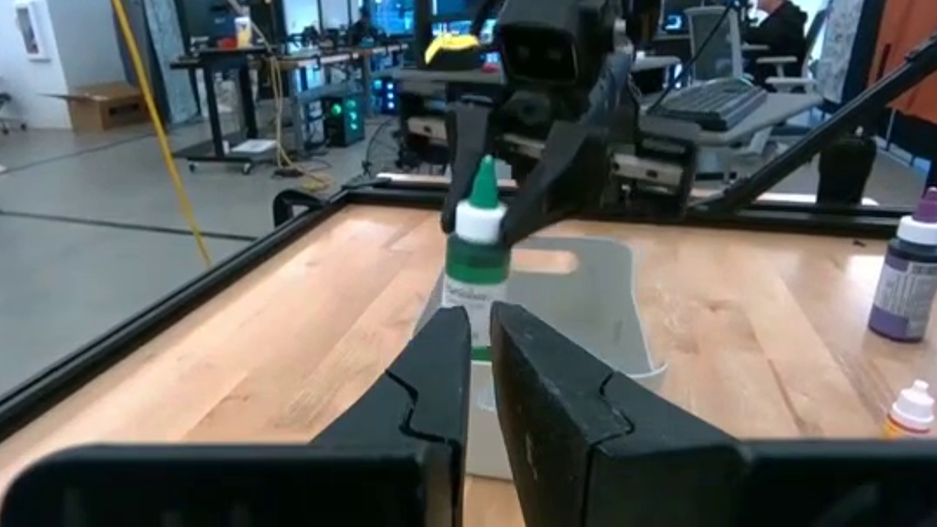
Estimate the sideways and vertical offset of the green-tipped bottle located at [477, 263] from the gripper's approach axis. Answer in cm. Right by 1.7 cm, down by 6.2 cm
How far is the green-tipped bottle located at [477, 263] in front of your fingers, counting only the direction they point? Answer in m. 0.163 m
